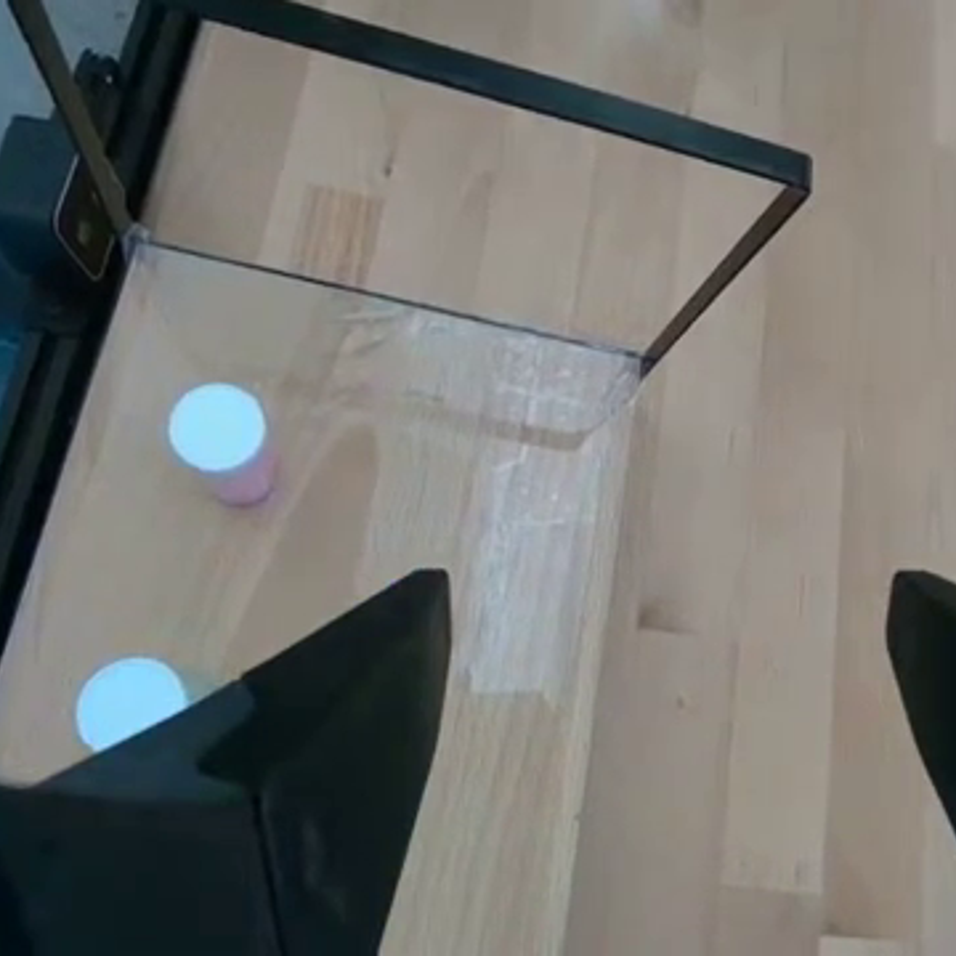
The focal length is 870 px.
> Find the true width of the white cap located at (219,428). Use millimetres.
around 27 millimetres
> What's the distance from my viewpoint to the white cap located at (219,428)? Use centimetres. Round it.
around 25 centimetres
